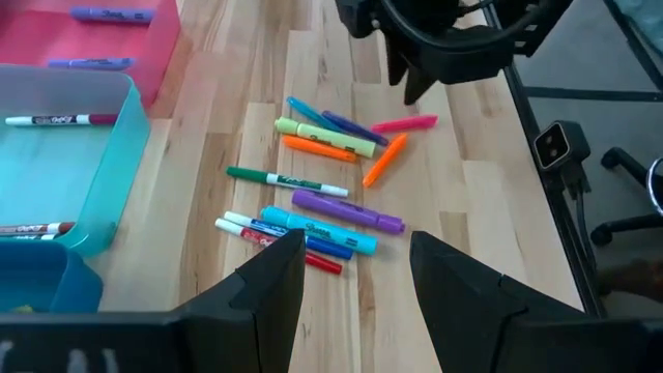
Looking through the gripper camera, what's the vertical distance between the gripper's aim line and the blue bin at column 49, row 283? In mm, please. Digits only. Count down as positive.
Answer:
132
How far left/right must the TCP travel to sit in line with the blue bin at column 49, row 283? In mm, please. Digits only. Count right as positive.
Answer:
-275
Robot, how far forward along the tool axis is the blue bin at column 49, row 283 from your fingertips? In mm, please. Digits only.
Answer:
163
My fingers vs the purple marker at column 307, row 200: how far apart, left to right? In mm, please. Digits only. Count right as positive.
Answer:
-38
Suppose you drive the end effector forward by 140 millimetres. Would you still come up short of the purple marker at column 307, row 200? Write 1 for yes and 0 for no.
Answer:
1
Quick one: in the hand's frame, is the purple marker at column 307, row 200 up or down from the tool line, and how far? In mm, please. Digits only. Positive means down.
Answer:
76
